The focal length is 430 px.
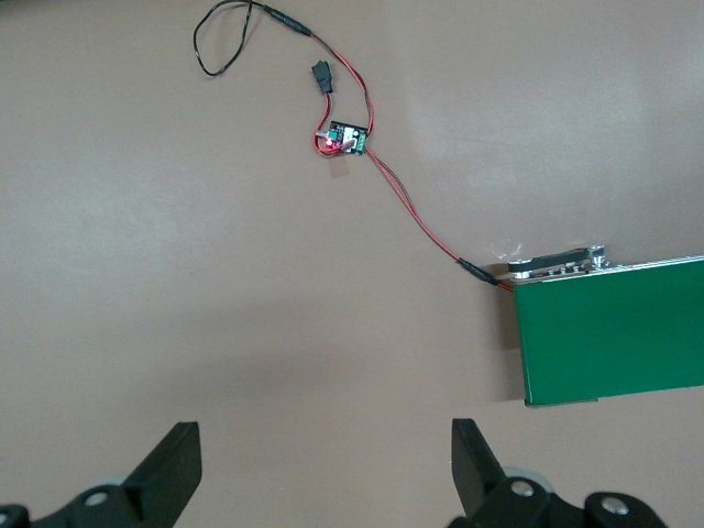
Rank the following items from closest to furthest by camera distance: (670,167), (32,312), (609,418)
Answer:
(670,167) → (609,418) → (32,312)

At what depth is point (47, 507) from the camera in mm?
649

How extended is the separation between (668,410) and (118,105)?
0.847m

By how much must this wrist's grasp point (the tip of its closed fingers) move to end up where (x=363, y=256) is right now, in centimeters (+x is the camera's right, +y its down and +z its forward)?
(2.1, -7.8, 40.8)

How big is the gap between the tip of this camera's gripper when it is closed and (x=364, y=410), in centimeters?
45.4

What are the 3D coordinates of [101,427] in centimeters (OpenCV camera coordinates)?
(-37.8, 23.6, 62.9)

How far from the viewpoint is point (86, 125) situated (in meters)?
0.577

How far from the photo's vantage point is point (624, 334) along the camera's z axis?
491mm

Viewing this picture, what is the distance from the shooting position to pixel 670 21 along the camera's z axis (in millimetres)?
513

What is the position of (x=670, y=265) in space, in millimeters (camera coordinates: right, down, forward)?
(357, -4, 479)

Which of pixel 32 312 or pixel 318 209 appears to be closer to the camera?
pixel 318 209

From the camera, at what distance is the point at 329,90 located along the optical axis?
0.543 metres

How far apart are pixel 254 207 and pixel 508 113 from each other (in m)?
0.351

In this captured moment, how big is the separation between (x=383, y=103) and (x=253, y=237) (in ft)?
0.804

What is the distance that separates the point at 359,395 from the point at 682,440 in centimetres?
44.0

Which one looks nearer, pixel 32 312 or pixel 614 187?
pixel 614 187

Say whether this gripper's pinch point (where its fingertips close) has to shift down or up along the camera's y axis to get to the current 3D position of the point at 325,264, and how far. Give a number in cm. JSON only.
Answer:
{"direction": "up", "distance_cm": 6.8}

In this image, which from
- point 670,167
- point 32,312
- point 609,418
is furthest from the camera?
point 32,312

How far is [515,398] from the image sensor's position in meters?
0.580

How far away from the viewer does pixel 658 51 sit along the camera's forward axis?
517mm

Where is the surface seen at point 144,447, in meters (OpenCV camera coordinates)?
(-0.313, 0.264, 0.627)

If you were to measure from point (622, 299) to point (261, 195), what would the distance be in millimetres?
462

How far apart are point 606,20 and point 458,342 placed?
0.442 meters

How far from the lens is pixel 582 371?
0.500 metres

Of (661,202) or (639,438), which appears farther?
(639,438)

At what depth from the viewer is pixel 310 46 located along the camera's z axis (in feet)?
1.788

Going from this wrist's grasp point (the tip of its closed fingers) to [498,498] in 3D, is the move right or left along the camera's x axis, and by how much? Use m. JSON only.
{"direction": "right", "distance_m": 0.045}
